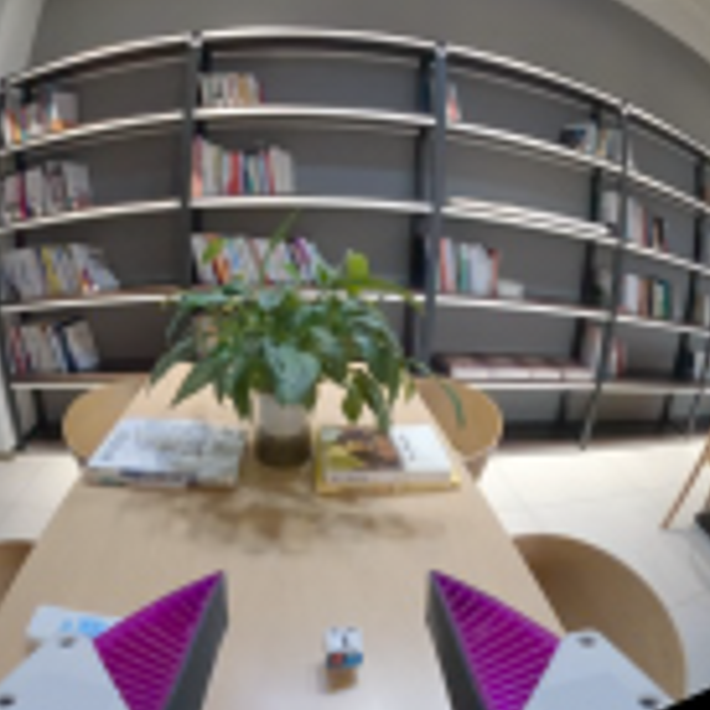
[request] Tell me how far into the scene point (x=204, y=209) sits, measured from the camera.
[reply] Approx. 200 centimeters.
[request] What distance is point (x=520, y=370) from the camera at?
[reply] Approx. 225 centimeters.
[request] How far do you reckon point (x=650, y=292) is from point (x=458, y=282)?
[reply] Approx. 131 centimeters.
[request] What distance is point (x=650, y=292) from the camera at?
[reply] Approx. 232 centimeters.
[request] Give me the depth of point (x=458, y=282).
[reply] Approx. 216 centimeters.
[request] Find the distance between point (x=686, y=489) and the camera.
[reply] Approx. 159 centimeters.
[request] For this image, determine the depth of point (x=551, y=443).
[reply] Approx. 241 centimeters.
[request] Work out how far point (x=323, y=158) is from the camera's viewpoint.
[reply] Approx. 204 centimeters.
